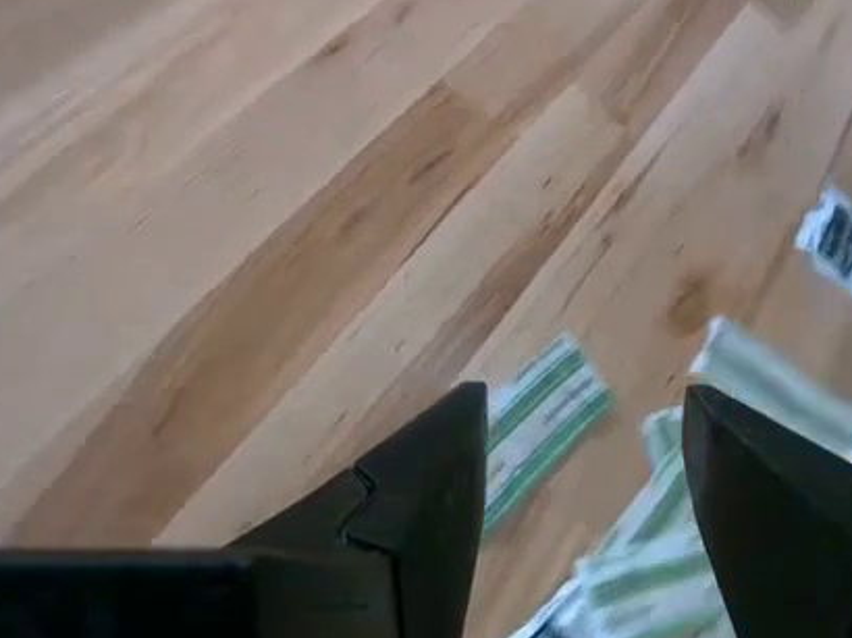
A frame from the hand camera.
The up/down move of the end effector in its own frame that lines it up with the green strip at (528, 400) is 0.070 m down.
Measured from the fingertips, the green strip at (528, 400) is 0.155 m away.
